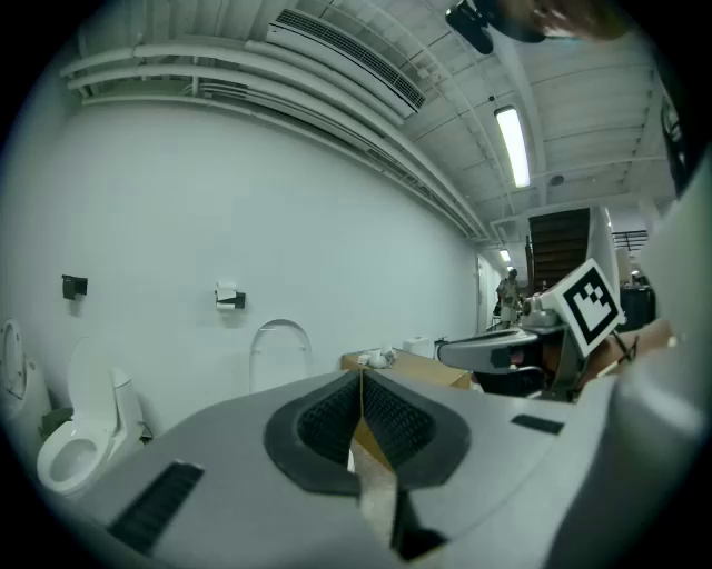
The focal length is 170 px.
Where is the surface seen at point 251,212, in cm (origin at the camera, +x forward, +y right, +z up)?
(95.1, -71.8, 48.0)

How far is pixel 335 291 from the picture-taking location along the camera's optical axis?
1304mm

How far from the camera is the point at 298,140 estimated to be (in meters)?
1.148

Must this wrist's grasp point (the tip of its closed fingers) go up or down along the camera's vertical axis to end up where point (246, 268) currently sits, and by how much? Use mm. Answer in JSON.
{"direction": "up", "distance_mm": 156}

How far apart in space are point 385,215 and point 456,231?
2104mm

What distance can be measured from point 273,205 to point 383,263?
3.605ft

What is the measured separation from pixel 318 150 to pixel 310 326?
153.1cm

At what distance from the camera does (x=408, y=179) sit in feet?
6.180

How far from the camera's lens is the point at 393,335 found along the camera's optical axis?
65.85 inches

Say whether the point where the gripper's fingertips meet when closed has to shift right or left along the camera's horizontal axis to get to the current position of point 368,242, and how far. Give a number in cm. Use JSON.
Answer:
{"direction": "right", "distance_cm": 7.5}

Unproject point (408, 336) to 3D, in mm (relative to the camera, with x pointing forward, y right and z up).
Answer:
(1832, 559, -592)

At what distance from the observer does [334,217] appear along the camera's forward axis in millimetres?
1336

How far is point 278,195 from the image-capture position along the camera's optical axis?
3.481 ft

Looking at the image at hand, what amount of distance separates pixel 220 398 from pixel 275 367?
0.494 metres

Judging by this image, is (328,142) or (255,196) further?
(328,142)

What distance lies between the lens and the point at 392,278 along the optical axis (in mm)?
1707

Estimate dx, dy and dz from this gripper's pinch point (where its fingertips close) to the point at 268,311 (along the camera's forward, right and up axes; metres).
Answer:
(0.887, -0.598, -0.122)

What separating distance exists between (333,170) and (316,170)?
0.581ft

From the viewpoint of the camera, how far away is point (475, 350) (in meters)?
0.132

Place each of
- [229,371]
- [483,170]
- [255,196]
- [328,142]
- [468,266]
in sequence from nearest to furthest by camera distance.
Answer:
[229,371] < [255,196] < [328,142] < [483,170] < [468,266]

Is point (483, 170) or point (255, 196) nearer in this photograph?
point (255, 196)

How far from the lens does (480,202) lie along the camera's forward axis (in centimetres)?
241.0

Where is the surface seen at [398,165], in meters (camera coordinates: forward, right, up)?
(1.641, 0.440, 1.365)

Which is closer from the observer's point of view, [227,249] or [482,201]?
[227,249]

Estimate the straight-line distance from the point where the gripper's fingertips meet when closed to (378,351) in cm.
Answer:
136.4

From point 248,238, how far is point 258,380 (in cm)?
84.8

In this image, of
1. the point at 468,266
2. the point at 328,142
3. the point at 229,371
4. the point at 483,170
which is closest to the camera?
the point at 229,371
